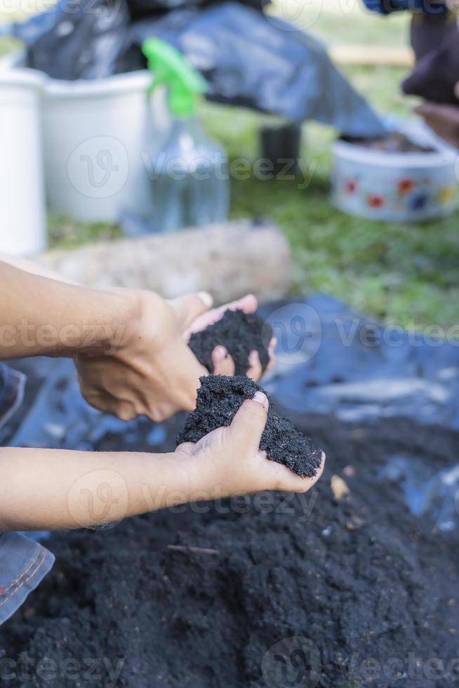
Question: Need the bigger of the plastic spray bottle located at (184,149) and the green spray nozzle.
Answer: the plastic spray bottle

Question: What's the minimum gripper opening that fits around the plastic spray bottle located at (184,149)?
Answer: ~0.10 metres

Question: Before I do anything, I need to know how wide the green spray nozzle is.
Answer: ~0.07 metres

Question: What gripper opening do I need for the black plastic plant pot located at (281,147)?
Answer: ~0.08 metres

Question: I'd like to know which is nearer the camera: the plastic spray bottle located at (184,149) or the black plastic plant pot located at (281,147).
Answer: the plastic spray bottle

